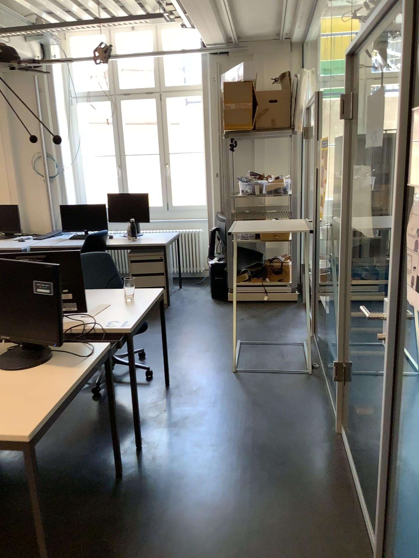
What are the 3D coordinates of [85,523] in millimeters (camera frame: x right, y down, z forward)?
(-561, 1138, 2104)

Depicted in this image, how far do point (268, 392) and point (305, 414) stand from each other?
0.37 metres

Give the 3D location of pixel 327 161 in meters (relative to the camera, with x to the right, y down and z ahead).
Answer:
(0.97, -0.91, 3.80)

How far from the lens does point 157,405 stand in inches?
123

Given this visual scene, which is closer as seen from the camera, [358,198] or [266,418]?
[358,198]

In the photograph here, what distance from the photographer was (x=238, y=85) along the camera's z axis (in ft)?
15.0

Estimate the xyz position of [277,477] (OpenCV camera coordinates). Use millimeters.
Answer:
(350, 1045, 2365)

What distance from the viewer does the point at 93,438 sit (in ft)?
9.05

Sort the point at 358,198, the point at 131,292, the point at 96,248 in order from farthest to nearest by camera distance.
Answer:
the point at 131,292, the point at 96,248, the point at 358,198

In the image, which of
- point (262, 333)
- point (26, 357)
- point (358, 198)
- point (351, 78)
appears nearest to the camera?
point (26, 357)

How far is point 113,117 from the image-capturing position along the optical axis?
8.27 ft

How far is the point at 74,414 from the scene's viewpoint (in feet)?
9.96

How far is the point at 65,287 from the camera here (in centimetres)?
253

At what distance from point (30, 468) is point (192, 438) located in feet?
4.19

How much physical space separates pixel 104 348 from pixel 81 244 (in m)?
0.67

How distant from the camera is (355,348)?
8.44 feet

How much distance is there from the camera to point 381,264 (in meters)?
2.85

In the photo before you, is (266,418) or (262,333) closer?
(266,418)

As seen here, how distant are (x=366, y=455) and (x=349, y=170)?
4.88 ft

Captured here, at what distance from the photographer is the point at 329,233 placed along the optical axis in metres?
3.61

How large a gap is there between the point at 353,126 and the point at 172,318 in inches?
120

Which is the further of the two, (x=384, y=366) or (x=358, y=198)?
(x=358, y=198)

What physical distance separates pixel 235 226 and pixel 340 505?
6.07 ft
